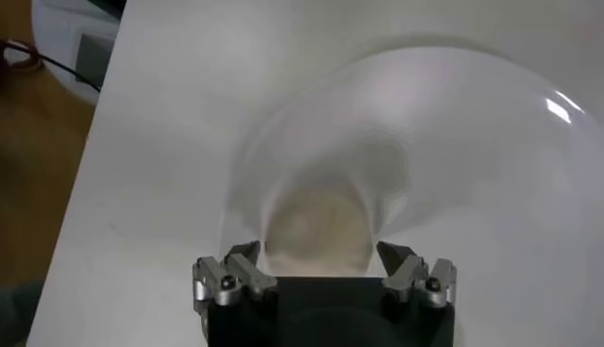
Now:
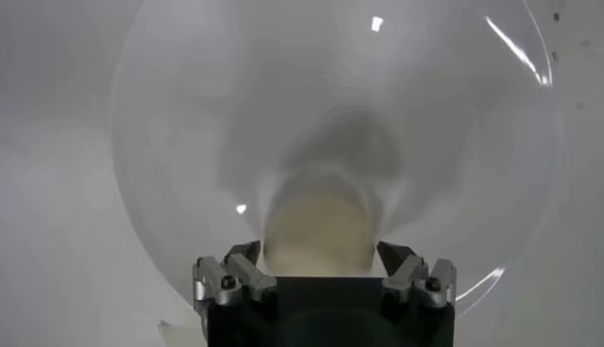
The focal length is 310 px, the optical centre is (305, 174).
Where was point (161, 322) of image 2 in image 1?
out of view
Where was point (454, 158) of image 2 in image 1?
[538, 293]
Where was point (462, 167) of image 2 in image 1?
[547, 303]
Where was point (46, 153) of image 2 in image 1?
[148, 245]
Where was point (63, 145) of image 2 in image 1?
[164, 240]
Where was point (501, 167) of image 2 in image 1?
[590, 309]
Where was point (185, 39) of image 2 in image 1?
[291, 158]
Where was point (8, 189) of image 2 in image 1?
[109, 274]
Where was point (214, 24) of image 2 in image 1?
[319, 147]
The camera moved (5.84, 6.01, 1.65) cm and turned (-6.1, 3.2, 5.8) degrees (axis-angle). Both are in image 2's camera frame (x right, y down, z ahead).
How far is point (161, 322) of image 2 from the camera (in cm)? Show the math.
Same point in image 1: out of view, so can't triangulate
Estimated depth: about 24.1 cm
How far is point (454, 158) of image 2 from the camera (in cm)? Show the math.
Same point in image 1: (538, 293)
Lens distortion: small
With the camera's turn undone = (538, 293) rotated by (6.1, -3.2, -5.8) degrees = (514, 231)
Parallax in y = 231 - 158 = 73 px
Pixels from centre = 231 - 174 = 57 px
Depth = (focal length * move down - pixels from centre * move ahead) / parallax = (310 * 6.01 - 57 * 1.65) / 73 = (1863.1 - 94.05) / 73 = 1769.05 / 73 = 24.2 cm
